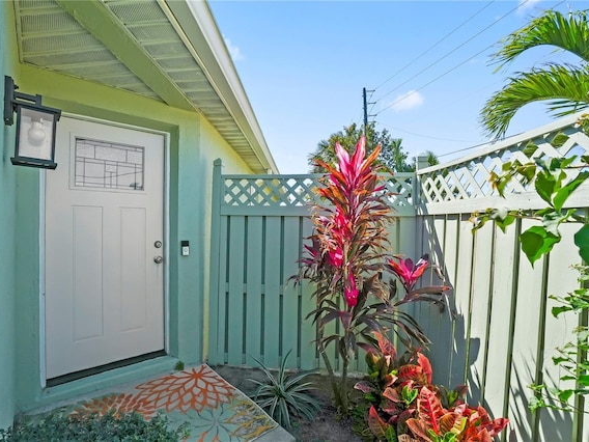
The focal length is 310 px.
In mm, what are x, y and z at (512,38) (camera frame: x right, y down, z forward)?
(2055, -1716, 3020)

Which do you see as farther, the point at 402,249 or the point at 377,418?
the point at 402,249

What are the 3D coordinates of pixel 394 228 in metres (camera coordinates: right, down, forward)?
(1.06, 0.08, 3.36)

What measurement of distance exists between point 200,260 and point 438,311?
2.48 m

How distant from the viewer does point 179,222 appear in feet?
11.2

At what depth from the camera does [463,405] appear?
192 cm

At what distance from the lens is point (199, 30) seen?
2234mm

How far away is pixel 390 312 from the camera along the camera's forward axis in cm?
250

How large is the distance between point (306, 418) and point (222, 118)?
3382 mm

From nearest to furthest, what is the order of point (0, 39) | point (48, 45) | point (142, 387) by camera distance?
1. point (0, 39)
2. point (48, 45)
3. point (142, 387)

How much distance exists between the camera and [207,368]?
134 inches

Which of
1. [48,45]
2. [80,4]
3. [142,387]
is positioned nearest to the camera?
[80,4]

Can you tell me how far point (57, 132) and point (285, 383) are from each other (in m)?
3.14

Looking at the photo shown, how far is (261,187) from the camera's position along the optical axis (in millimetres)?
3565

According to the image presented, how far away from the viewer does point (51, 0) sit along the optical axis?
1.98m

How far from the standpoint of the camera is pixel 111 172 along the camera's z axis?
10.3 ft

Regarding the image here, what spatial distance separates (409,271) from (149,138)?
297cm

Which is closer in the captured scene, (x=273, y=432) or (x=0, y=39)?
(x=0, y=39)

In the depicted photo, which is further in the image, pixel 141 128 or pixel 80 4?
pixel 141 128

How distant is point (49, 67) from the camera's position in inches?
104

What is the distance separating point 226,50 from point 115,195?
5.89ft

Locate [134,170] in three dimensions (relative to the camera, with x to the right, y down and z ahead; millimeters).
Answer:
(-1703, -534, 3291)

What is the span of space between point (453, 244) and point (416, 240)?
2.18 feet
